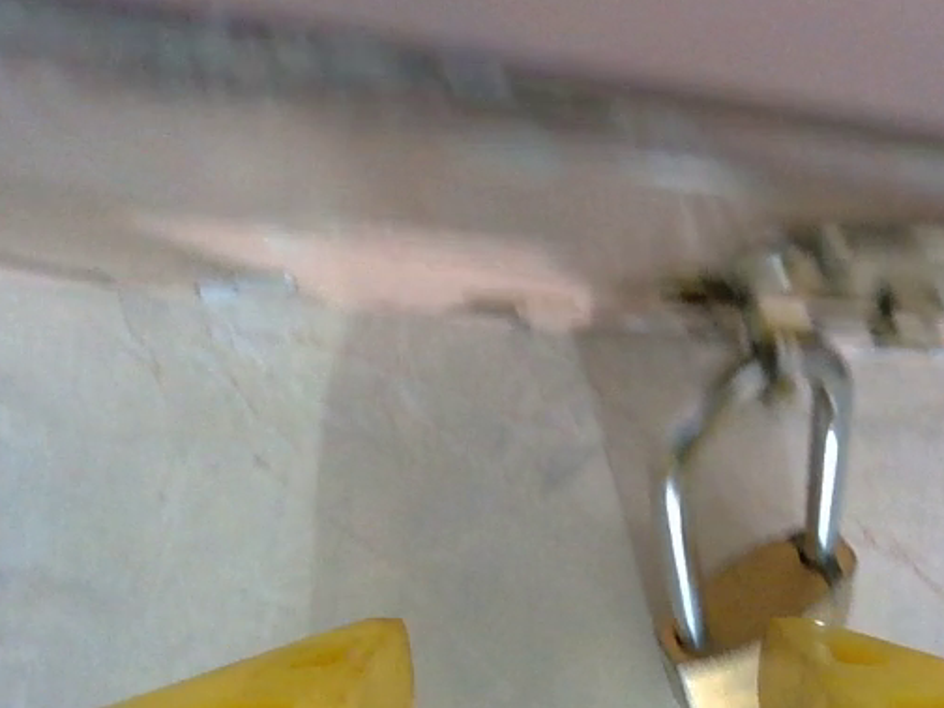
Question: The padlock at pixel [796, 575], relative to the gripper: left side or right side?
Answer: right

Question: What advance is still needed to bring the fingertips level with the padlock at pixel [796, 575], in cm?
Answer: around 2.5cm

